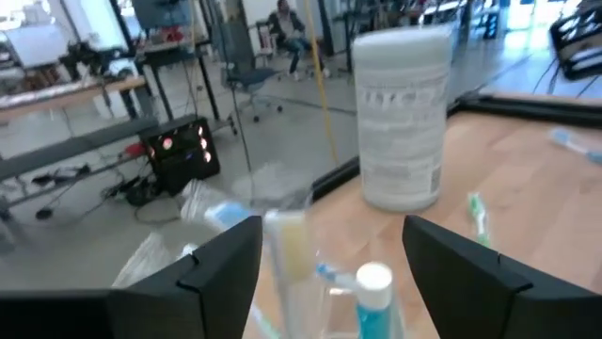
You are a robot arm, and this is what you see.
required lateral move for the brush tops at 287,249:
Left.
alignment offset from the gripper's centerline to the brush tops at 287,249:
0.7 in left, then 1.5 in down.
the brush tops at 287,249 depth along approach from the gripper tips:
1.6 in.
